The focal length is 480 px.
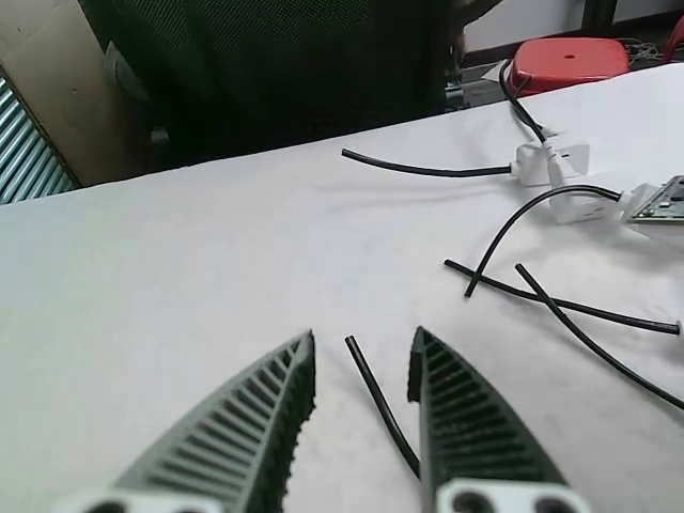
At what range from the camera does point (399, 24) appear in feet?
2.09

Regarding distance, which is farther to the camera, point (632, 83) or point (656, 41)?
point (656, 41)

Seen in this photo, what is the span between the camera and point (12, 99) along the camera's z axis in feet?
3.08

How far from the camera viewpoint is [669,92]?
0.44 m

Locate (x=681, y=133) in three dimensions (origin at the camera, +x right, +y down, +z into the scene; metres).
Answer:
(0.274, -0.099, 0.389)

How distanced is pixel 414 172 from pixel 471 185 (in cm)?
4.8

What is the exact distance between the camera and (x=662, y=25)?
2082mm

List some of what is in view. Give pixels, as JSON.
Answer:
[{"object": "black cable", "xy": [379, 401]}]

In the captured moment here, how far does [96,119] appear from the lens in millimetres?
1172

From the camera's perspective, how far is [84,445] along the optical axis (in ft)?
0.85

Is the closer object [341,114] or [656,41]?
[341,114]

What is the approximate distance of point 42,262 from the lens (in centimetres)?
38.9

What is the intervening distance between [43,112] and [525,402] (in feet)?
3.62

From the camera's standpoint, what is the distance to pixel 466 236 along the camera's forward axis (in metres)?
0.34

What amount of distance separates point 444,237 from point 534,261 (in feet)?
0.20

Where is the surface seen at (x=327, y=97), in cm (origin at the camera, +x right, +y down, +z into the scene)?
(-2.1, -22.9, 69.9)

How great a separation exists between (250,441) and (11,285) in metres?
0.37

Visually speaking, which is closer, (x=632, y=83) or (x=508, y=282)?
(x=508, y=282)
